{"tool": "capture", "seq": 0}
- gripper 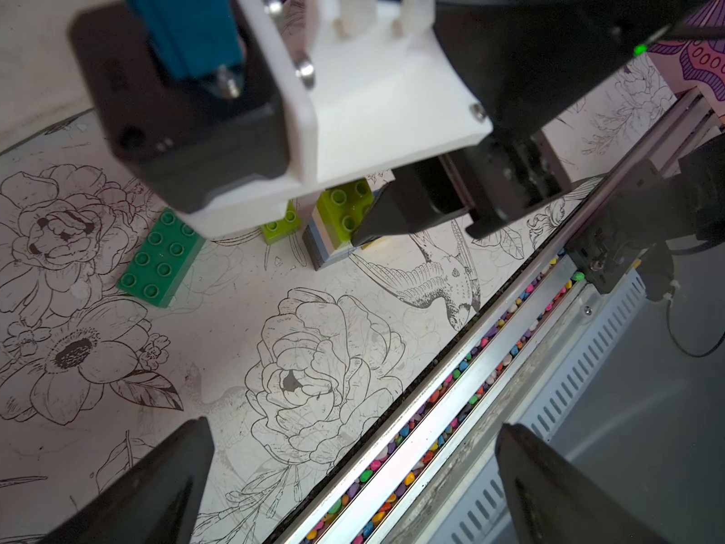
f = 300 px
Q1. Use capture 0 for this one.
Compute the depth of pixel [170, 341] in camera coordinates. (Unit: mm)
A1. 230

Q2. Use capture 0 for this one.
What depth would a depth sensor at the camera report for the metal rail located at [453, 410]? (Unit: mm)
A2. 287

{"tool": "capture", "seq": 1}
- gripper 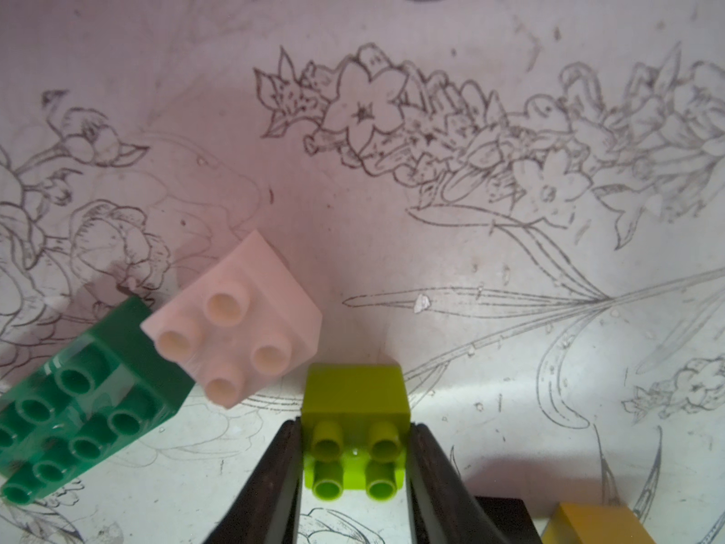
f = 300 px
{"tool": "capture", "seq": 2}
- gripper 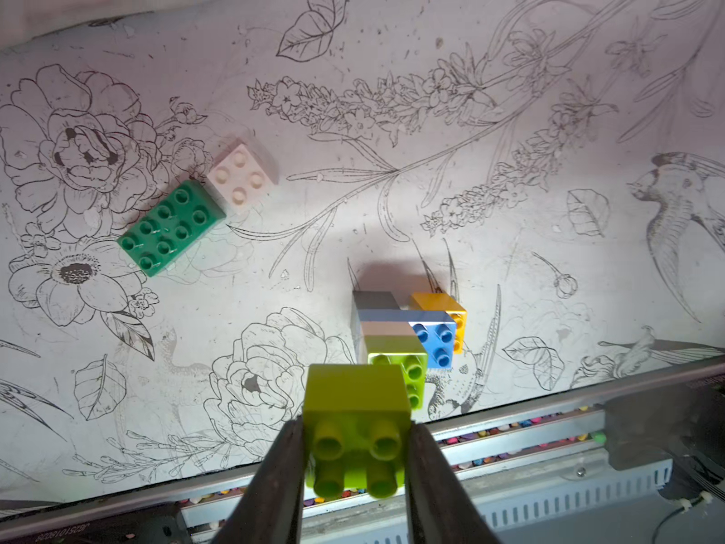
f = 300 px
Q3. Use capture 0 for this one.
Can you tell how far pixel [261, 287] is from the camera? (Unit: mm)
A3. 255

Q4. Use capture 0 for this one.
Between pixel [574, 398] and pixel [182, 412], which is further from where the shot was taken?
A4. pixel [574, 398]

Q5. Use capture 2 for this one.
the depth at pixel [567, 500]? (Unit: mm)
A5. 318

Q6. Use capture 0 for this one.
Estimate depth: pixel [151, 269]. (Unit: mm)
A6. 216

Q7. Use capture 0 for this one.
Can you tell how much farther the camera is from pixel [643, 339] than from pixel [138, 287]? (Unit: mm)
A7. 155

